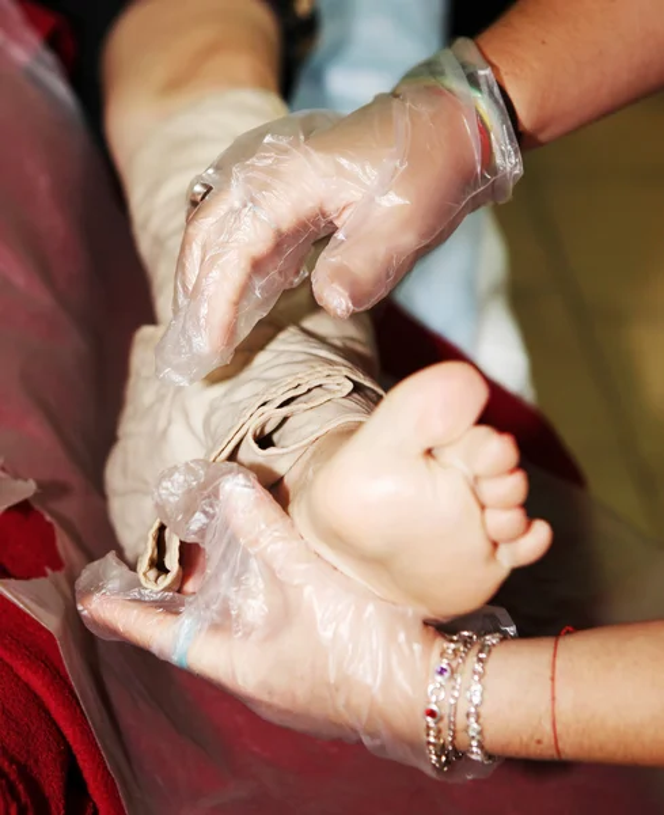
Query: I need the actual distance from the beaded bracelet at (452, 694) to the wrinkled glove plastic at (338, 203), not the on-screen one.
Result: Around 8.9 in.
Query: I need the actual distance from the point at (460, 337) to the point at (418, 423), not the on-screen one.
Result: Around 14.0 in.
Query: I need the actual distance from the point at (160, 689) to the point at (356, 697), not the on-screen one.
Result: Around 5.5 in.
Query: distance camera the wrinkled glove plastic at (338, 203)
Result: 25.4 in from the camera.
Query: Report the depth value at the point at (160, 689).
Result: The depth is 26.9 in.
